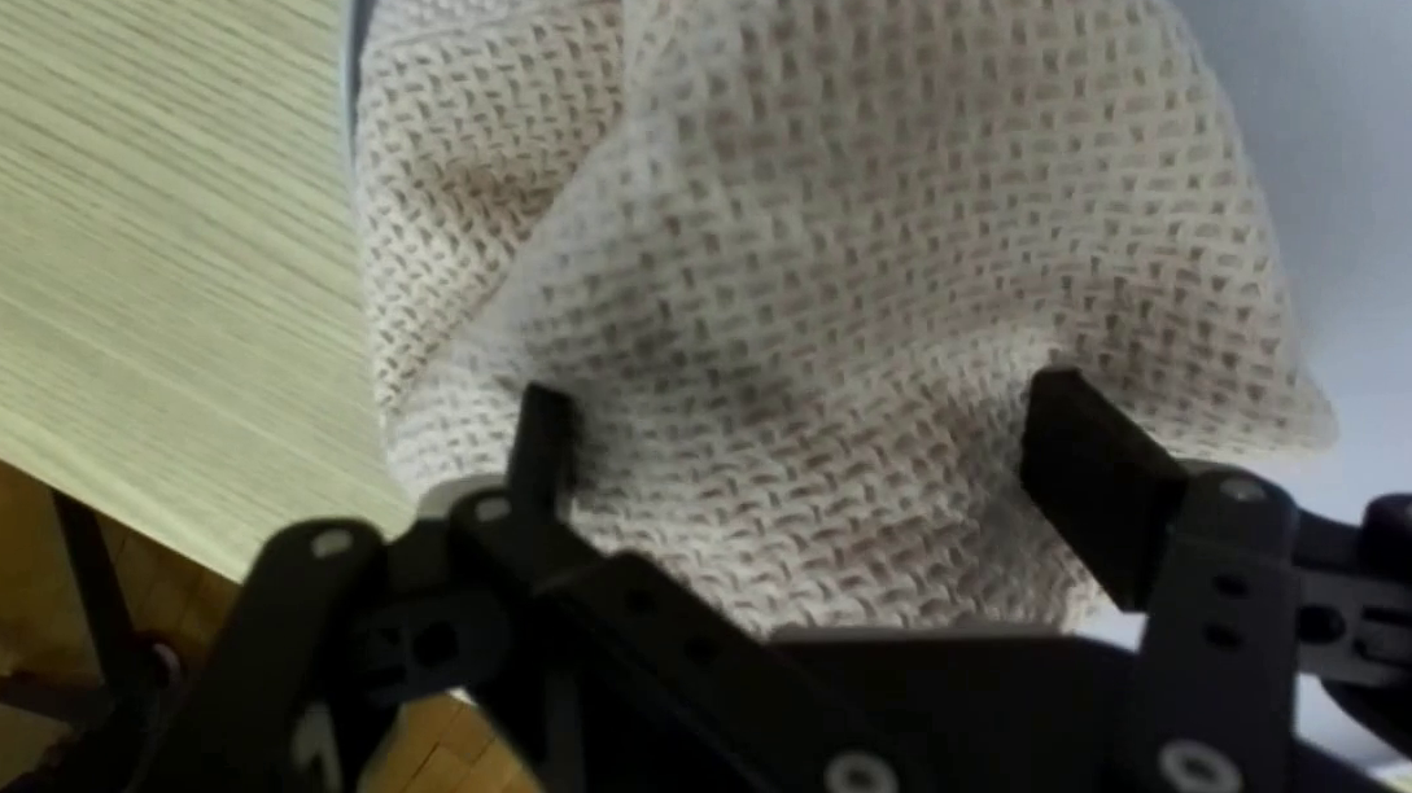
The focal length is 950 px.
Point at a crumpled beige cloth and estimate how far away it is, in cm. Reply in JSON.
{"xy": [851, 184], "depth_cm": 13.4}
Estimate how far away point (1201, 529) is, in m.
0.106
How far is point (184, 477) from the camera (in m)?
0.248
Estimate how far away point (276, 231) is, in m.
0.213
